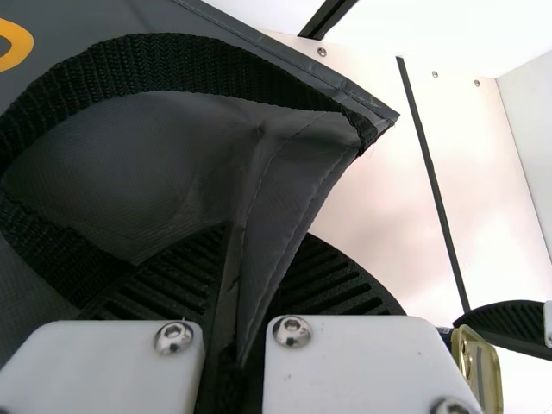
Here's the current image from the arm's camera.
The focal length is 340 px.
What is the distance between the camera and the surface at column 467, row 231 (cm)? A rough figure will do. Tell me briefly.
It's roughly 54 cm from the lens.
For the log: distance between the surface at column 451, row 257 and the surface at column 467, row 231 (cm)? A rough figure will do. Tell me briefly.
7 cm
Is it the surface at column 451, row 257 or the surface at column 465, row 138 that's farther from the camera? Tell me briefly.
The surface at column 465, row 138 is the more distant one.
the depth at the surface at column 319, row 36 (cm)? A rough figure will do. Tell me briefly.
46 cm or so.
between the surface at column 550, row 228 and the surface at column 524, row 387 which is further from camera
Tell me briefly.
That's the surface at column 550, row 228.
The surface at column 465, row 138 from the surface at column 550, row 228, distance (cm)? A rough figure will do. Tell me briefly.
Looks like 26 cm.
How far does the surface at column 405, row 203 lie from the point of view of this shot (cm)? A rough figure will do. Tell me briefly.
The surface at column 405, row 203 sits about 48 cm away.
